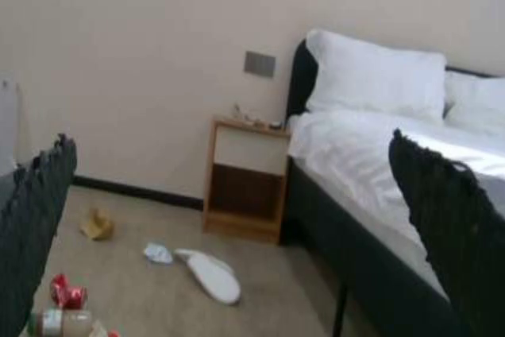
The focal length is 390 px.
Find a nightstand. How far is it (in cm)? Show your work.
Pixel: (247, 177)
Opposite edges: (207, 175), (286, 184)
Span in pixels = √((286 - 207)² + (184 - 175)²) = 80 px
Physical span ≈ 40.8 cm
Distance from the camera = focal length × physical span / span in pixels = 390 × 40.8 / 80 = 198.9 cm
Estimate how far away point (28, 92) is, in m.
2.159
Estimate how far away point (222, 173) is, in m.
2.001
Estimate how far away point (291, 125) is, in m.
2.009
